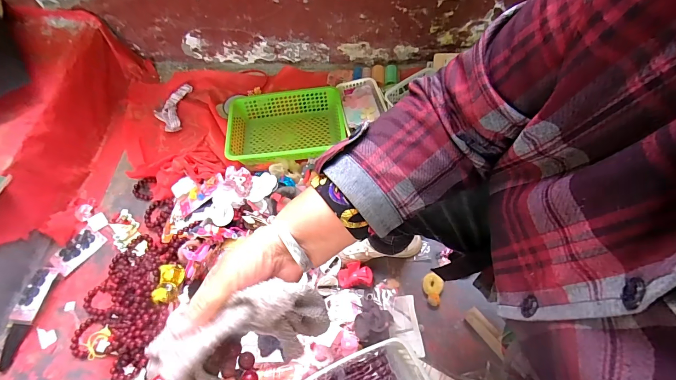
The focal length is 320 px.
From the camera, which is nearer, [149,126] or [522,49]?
[522,49]

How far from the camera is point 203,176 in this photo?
2.968 feet

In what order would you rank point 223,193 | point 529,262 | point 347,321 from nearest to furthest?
point 529,262 < point 347,321 < point 223,193

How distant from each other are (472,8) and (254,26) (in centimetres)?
65.5

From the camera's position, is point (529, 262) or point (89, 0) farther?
point (89, 0)

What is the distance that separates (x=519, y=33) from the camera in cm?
22.5

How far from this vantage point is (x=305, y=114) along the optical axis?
40.79 inches

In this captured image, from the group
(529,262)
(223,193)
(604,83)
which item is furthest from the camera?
(223,193)

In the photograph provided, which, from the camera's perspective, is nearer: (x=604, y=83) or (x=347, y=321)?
(x=604, y=83)

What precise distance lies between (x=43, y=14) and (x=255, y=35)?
0.711 meters

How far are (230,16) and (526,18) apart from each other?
39.43 inches

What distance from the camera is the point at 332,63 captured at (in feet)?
3.671

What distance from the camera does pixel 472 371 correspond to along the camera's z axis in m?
0.676

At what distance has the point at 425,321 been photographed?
2.359 ft

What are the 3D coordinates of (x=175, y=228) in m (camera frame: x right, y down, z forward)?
(-0.428, 0.102, 0.848)

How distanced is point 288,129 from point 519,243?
0.845m

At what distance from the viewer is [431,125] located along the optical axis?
0.976 feet

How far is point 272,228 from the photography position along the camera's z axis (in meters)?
0.294

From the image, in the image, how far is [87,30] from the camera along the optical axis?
3.360ft

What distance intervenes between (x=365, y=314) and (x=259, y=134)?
0.621 m

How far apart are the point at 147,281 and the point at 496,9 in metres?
1.142

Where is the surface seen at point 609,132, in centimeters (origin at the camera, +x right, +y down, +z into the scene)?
(15.6, -3.3, 18.6)

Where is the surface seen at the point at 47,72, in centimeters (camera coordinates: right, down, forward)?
(-84.6, -34.2, 93.9)
